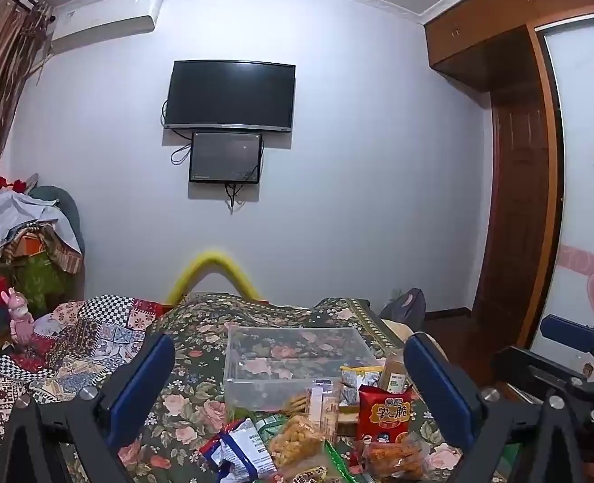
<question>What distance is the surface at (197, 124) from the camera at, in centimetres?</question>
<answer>133</answer>
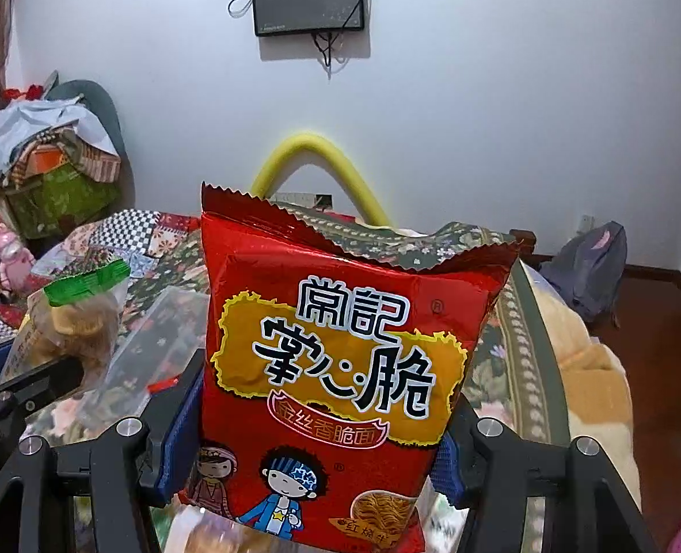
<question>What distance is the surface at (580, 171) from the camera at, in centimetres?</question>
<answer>119</answer>
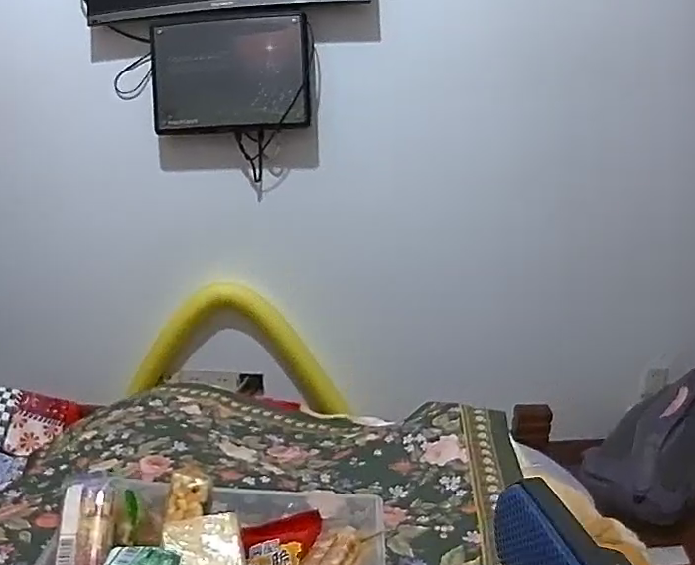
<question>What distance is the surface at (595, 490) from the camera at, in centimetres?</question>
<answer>143</answer>
